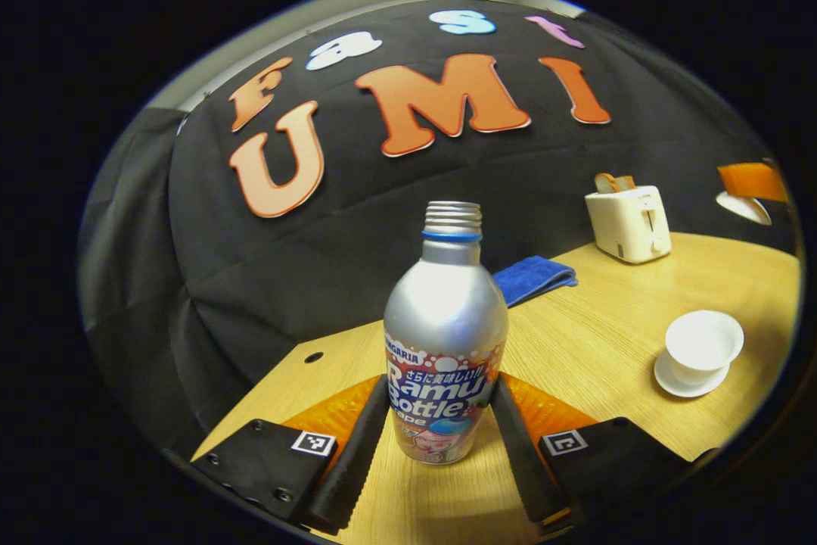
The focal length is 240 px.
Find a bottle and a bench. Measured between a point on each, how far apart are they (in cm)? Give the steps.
Bottle: pixel (444, 341), depth ≈ 9.0 cm
Bench: pixel (619, 303), depth ≈ 28.0 cm
Gap in the image plane ≈ 26.6 cm
Depth gap = 28.0 − 9.0 = 19.0 cm
Total distance = √(gap in the image plane² + depth gap²) = √(26.6² + 19.0²) = 32.7 cm
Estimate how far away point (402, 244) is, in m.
0.508
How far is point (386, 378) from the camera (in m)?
0.135
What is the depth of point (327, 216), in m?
0.470
